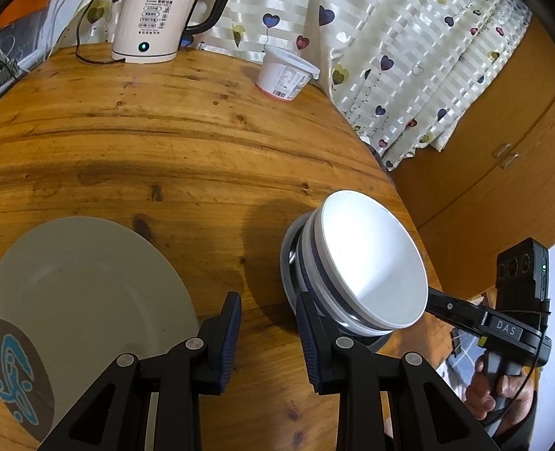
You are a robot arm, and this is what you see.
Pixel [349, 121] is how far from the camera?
Its depth is about 884 mm.

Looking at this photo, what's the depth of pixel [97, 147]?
Roughly 174 mm from the viewpoint.

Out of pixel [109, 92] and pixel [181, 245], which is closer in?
Pixel [181, 245] sits closer.

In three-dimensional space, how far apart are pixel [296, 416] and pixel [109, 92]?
I get 428 mm.

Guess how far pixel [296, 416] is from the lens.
Maybe 132 mm.

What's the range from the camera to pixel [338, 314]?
Maybe 129 mm.

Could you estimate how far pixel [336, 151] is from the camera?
391 mm from the camera.

